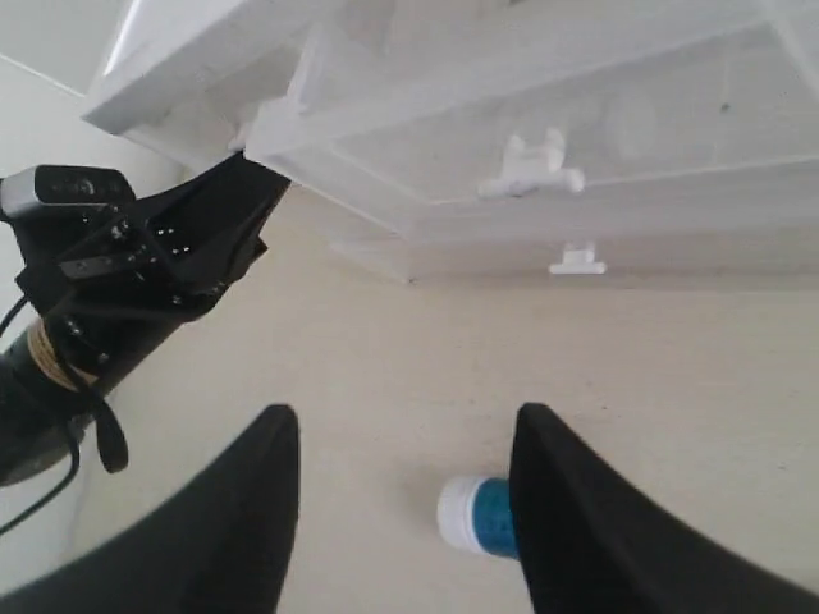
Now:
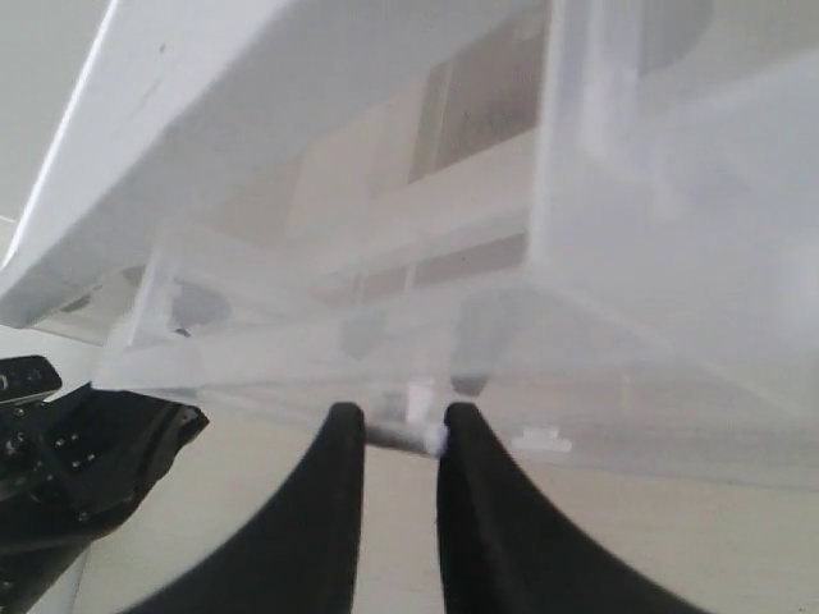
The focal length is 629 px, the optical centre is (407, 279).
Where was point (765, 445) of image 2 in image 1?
[773, 272]
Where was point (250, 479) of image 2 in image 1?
[278, 322]
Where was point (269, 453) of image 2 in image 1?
[298, 300]
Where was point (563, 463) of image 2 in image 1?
[588, 295]
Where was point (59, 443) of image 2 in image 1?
[160, 232]
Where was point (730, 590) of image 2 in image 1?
[725, 385]
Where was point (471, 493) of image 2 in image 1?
on the gripper
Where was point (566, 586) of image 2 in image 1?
on the gripper
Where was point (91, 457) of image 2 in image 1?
[186, 249]
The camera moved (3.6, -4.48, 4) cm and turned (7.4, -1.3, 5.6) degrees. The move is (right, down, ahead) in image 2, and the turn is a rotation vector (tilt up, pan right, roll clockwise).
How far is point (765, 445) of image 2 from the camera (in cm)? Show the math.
Match in image 1: (773, 272)
Lens distortion: small
With the camera's turn undone = (773, 272) rotated by (-7.4, 1.3, -5.6) degrees = (795, 317)
Parallax in y = 317 - 445 = -128 px
Pixels from centre = 317 - 279 = 38 px
Depth = (focal length * move down - pixels from centre * move ahead) / parallax = (629 * (-4.48) - 38 * 4) / (-128) = (-2817.92 - 152) / (-128) = -2969.92 / (-128) = 23.2 cm
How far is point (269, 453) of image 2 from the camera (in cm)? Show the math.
Match in image 1: (298, 300)
Lens distortion: small
With the camera's turn undone = (298, 300) rotated by (-7.4, 1.3, -5.6) degrees = (318, 392)
Parallax in y = 392 - 453 = -61 px
Pixels from centre = 392 - 279 = 113 px
Depth = (focal length * move down - pixels from centre * move ahead) / parallax = (629 * (-4.48) - 113 * 4) / (-61) = (-2817.92 - 452) / (-61) = -3269.92 / (-61) = 53.6 cm
